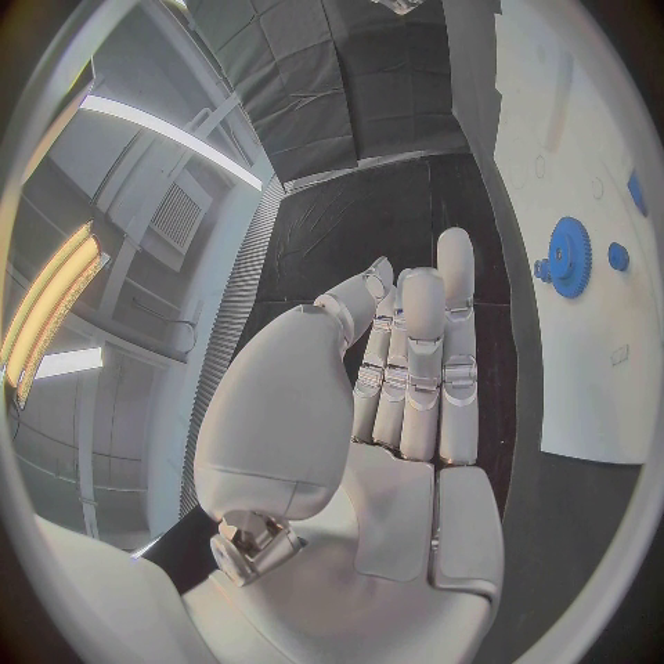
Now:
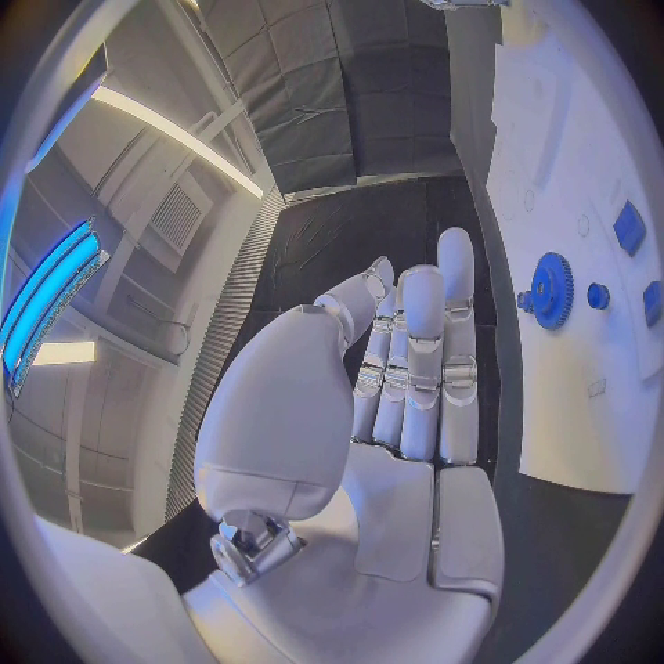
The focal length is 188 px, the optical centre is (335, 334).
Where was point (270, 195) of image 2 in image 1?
[270, 185]
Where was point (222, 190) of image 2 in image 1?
[220, 185]
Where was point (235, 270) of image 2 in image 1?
[238, 264]
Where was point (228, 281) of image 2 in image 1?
[232, 275]
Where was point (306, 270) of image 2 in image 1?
[310, 257]
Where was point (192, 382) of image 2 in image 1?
[201, 378]
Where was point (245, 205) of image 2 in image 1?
[245, 198]
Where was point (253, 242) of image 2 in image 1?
[255, 234]
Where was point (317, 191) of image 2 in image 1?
[318, 177]
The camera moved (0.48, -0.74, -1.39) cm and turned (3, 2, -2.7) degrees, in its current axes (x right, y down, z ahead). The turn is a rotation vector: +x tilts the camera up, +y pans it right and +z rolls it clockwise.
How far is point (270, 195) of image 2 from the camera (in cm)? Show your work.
Same point in image 1: (270, 185)
Lens distortion: too large to triangulate
Estimated depth ≈ 166.5 cm
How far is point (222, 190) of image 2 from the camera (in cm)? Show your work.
Same point in image 1: (220, 185)
Lens distortion: too large to triangulate
Estimated depth ≈ 190.7 cm
